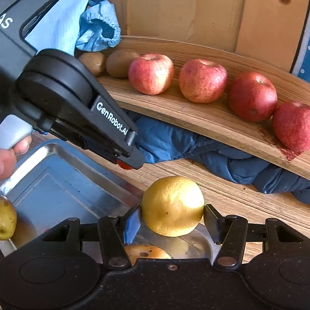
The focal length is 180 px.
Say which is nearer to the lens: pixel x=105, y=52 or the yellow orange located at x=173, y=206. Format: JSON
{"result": "yellow orange located at x=173, y=206"}
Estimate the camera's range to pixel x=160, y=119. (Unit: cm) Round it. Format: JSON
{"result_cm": 24}
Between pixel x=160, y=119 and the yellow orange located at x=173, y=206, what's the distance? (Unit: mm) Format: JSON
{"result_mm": 145}
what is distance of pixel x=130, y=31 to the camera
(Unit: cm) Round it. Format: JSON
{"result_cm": 30}
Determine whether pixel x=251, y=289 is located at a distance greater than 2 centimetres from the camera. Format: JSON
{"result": true}
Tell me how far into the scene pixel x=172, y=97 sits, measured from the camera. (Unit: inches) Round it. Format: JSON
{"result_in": 10}
